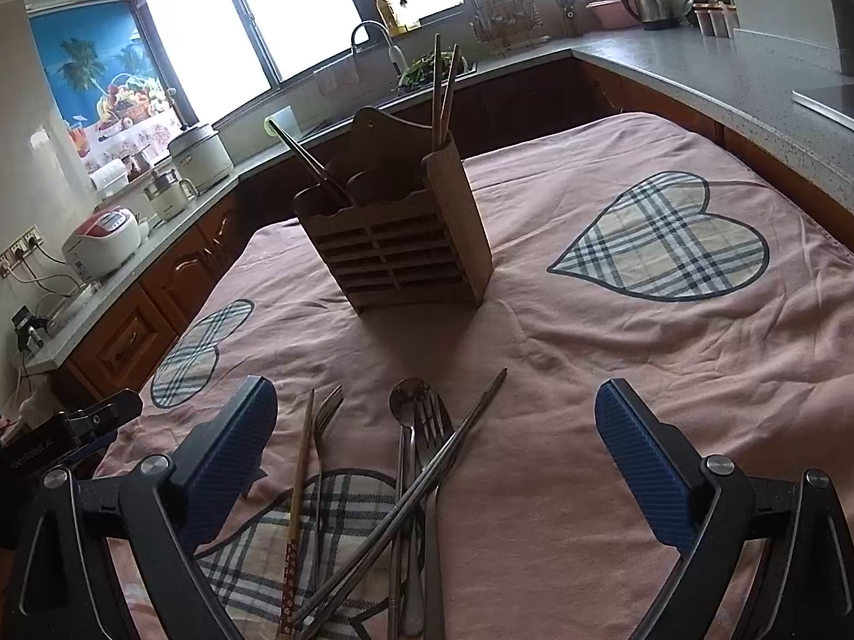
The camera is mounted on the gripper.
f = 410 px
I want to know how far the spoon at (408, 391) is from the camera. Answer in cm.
27.8
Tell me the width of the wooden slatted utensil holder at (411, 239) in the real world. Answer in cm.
15.8
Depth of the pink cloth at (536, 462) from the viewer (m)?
0.209
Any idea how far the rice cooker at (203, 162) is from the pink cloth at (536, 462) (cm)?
188.1
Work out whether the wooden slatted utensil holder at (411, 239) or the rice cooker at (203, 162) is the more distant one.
rice cooker
